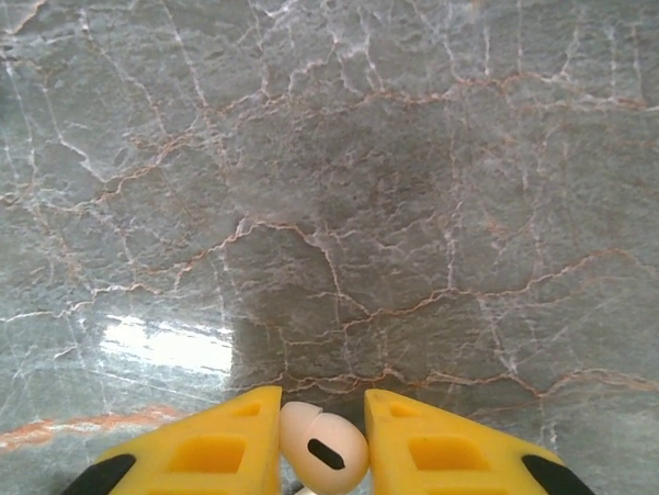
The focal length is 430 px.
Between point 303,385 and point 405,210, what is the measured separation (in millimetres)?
45

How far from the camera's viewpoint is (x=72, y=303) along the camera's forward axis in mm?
96

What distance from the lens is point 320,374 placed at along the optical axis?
9.5cm

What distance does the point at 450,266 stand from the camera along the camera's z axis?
0.286ft

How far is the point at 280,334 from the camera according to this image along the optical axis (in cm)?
9.3

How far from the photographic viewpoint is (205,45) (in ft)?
0.27

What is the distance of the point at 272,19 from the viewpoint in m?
0.08

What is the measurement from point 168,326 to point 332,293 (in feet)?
0.12

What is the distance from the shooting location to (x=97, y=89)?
0.09 metres

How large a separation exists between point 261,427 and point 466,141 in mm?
64

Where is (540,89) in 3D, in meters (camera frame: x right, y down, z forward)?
(0.039, -0.029, 0.079)

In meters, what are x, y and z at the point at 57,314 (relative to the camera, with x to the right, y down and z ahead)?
(-0.062, 0.015, 0.096)

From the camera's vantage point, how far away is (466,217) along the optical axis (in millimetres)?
85

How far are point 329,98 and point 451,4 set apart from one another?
2.7 cm

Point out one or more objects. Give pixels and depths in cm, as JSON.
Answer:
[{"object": "white earbud", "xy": [325, 449], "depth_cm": 8.3}]
